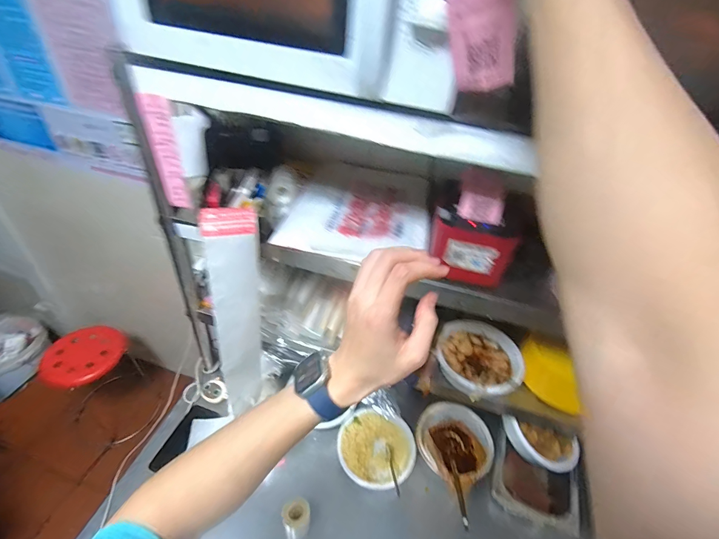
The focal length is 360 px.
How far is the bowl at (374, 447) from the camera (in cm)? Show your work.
Edge pixels: (376, 408), (376, 490)
Physical size ≈ 18.6 cm
Size in the image = 490 - 408 = 82 px
Depth = focal length × physical size / size in the image = 360 × 18.6 / 82 = 81.7 cm
